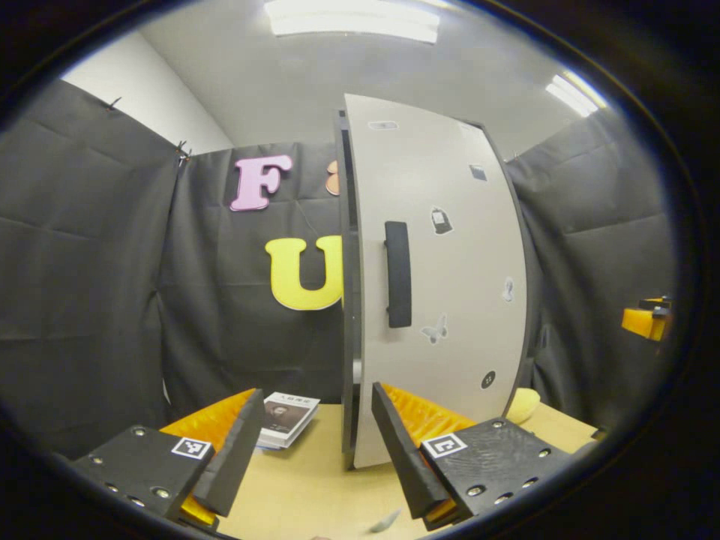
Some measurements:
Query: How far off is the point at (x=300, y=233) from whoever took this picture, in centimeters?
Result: 62.4 centimeters.
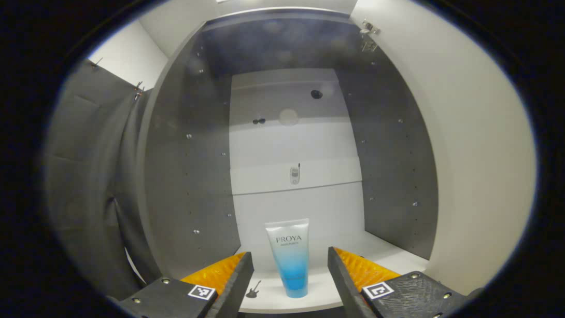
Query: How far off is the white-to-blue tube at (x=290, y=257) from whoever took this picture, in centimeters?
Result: 17.0 centimeters.
